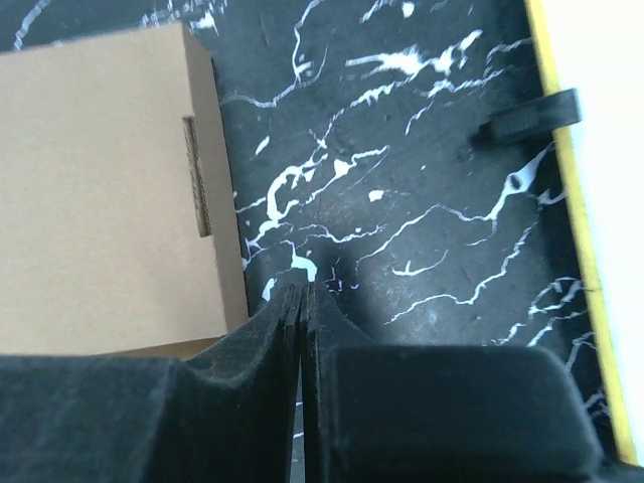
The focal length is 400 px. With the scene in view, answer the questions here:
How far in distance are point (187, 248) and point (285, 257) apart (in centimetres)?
4.8

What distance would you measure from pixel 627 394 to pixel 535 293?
5.2 centimetres

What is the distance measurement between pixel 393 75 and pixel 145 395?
185mm

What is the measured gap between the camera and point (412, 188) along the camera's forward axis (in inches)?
7.40

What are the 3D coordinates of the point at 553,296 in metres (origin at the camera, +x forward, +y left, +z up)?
(0.185, -0.109, -0.024)

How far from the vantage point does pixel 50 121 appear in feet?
0.532

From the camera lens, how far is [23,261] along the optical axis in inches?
6.38

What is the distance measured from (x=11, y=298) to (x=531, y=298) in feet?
0.752

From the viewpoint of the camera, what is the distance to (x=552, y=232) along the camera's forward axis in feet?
0.608

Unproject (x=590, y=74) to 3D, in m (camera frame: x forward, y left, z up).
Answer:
(0.150, -0.102, 0.065)

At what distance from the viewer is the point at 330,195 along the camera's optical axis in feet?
0.622

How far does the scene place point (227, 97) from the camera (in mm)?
192

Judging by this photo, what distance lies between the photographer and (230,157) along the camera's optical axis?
0.192 meters

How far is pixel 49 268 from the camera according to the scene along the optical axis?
0.530ft

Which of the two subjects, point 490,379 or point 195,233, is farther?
point 195,233

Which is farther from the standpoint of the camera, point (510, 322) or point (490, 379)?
point (510, 322)

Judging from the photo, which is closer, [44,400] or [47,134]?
[44,400]

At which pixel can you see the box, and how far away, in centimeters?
(102, 192), 16.1 centimeters
